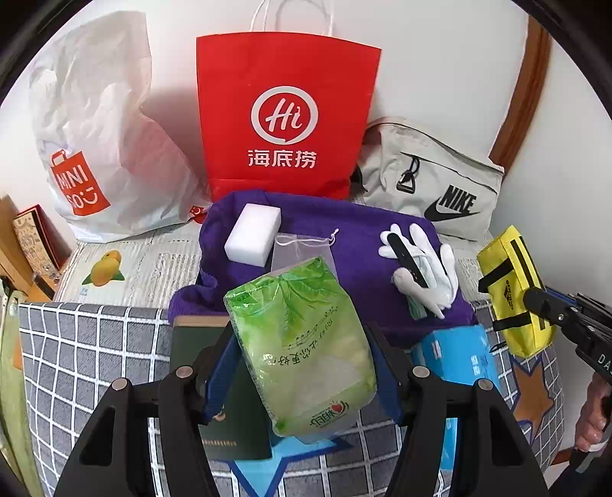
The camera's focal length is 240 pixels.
**Question:** How far into the scene is the spot at 479,215, counting from the camera?
[A] 36.4 centimeters
[B] 61.2 centimeters
[C] 102.8 centimeters
**Answer:** A

**Question:** How far from the green plastic tissue pack at 302,352 is the purple towel at 344,229?
[A] 50.9 centimeters
[B] 15.6 centimeters
[C] 28.1 centimeters
[D] 92.1 centimeters
**Answer:** C

**Question:** For my depth test, please say which of the purple towel at 344,229 and the green plastic tissue pack at 302,352 is the farther object.
[A] the green plastic tissue pack
[B] the purple towel
**Answer:** B

**Question:** What's the range from the camera to the spot at 205,418?
[A] 18.3 centimeters
[B] 6.3 centimeters
[C] 10.7 centimeters
[D] 31.2 centimeters
**Answer:** B

**Question:** So how far is the spot at 239,340 from the spot at 347,405?
[A] 1.2 centimeters
[B] 2.6 centimeters
[C] 5.6 centimeters
[D] 0.6 centimeters
**Answer:** C

